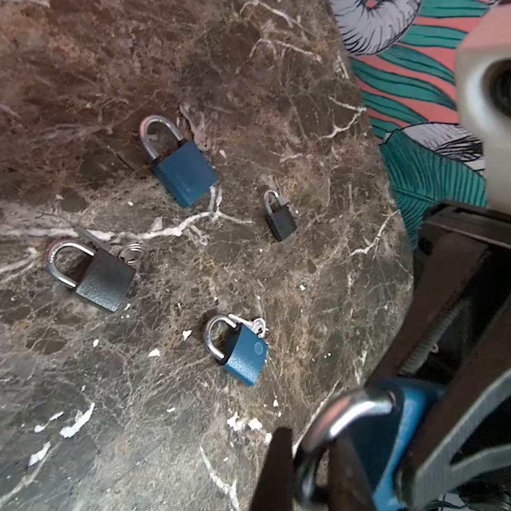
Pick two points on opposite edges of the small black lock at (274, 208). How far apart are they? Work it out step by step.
Physical span: about 5.1 cm
Edge pixels: (265, 191), (288, 236)
Span in the image = sqrt((288 - 265)^2 + (236 - 191)^2) = 51 px
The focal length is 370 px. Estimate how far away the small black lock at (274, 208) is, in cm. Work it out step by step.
Distance from the camera = focal length * physical span / span in the image = 370 * 5.1 / 51 = 37.0 cm
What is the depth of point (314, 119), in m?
0.501
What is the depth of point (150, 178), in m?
0.294
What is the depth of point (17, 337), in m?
0.208
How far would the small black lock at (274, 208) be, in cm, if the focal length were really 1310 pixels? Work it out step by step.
Distance from the camera = focal length * physical span / span in the image = 1310 * 5.1 / 51 = 131.0 cm
